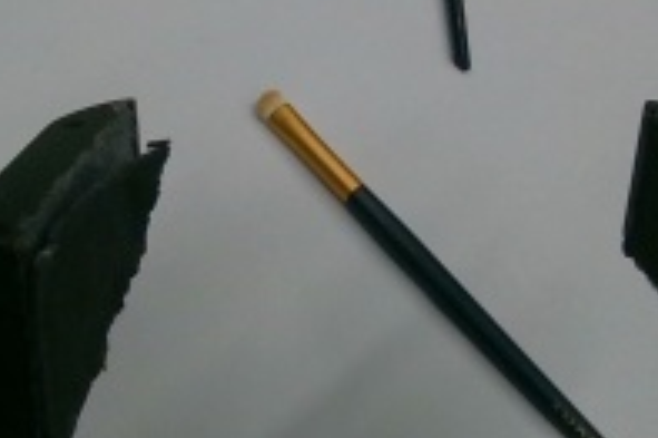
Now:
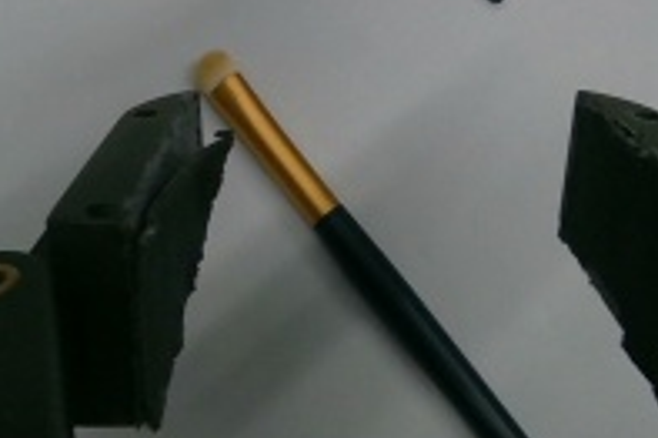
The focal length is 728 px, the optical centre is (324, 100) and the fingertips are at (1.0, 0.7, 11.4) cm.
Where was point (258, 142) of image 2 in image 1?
[302, 142]
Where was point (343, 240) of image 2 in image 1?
[372, 215]
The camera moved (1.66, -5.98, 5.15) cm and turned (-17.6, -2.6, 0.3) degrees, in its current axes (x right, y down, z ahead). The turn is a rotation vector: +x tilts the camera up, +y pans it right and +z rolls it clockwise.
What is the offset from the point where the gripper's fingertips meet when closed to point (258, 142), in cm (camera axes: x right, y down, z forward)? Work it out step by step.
Match in image 1: (302, 142)
Lens distortion: small
Without the rotation = (302, 142) rotated by (17.6, 2.6, -0.3) degrees = (335, -86)
Disparity in y = -86 − 142 = -228 px
Pixels from centre = -86 − 100 = -186 px
Depth = (focal length × move down − pixels from centre × move ahead) ÷ disparity = (728 × (-5.98) − (-186) × 5.15) ÷ (-228) = (-4353.44 − (-957.9)) ÷ (-228) = -3395.54 ÷ (-228) = 14.9 cm
Right of the camera = (x − centre x) × depth ÷ focal length = (258 − 324) × 14.9 ÷ 728 = -1.4 cm
Down from the camera = (y − centre y) × depth ÷ focal length = (142 − 100) × 14.9 ÷ 728 = 0.9 cm
Offset = (right, down, depth) − fingertips = (-1.4, 0.9, 14.9) − (1.0, 0.7, 11.4) = (-2.4, 0.2, 3.5) cm
Between the fingers? no
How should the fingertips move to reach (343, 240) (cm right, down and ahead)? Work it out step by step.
Match in image 1: (372, 215)
Lens distortion: small
Without the rotation = (372, 215) rotated by (17.6, 2.6, -0.3) degrees = (406, -11)
Disparity in y = -11 − 240 = -251 px
Pixels from centre = -11 − 100 = -111 px
Depth = (focal length × move down − pixels from centre × move ahead) ÷ disparity = (728 × (-5.98) − (-111) × 5.15) ÷ (-251) = (-4353.44 − (-571.65)) ÷ (-251) = -3781.79 ÷ (-251) = 15.1 cm
Right of the camera = (x − centre x) × depth ÷ focal length = (343 − 324) × 15.1 ÷ 728 = 0.4 cm
Down from the camera = (y − centre y) × depth ÷ focal length = (240 − 100) × 15.1 ÷ 728 = 2.9 cm
Offset = (right, down, depth) − fingertips = (0.4, 2.9, 15.1) − (1.0, 0.7, 11.4) = (-0.6, 2.2, 3.7) cm
Between the fingers? no
